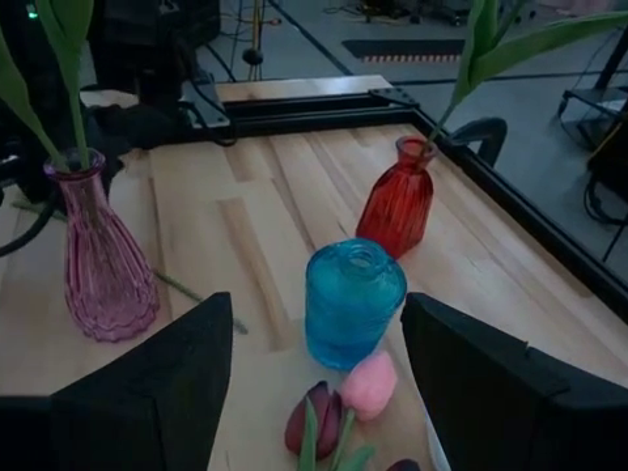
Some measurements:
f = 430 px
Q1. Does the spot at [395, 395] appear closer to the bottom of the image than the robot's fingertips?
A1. Yes

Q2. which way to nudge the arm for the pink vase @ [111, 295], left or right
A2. Left

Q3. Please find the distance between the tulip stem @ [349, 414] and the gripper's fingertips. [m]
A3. 0.202 metres

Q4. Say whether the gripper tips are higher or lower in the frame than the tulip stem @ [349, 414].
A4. Higher

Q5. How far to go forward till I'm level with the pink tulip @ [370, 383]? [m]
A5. 0.138 metres

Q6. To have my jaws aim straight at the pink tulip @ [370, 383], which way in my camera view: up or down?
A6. Down

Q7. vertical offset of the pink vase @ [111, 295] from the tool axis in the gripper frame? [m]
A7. 0.091 metres down

